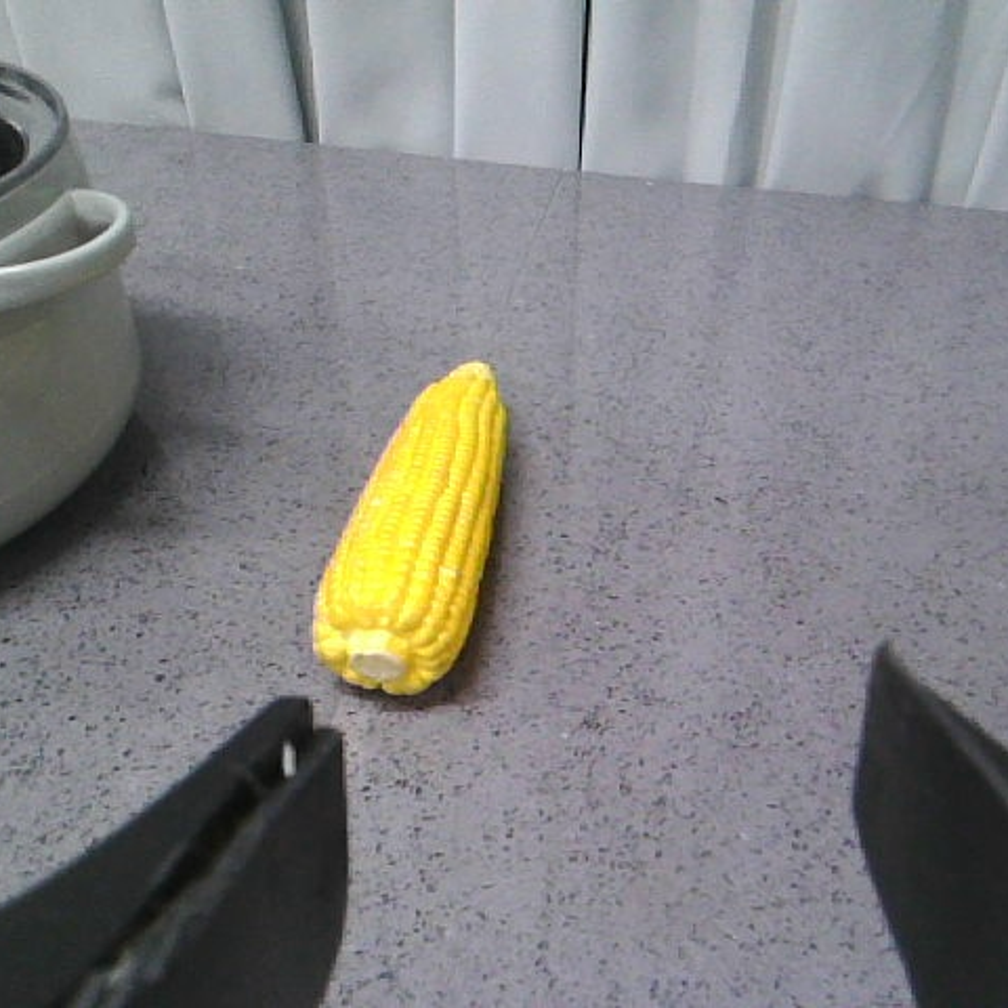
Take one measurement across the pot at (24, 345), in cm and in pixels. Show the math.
Real size ≈ 18.1 cm
Edges: (24, 72), (24, 528)
Size in pixels = 528 − 72 = 456 px
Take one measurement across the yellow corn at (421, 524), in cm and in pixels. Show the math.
Real size ≈ 4.7 cm
Edges: (356, 508), (488, 541)
Size in pixels = √((488 − 356)² + (541 − 508)²) = 136 px
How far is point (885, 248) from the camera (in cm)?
65.6
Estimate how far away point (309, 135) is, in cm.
75.7
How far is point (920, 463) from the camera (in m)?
0.469
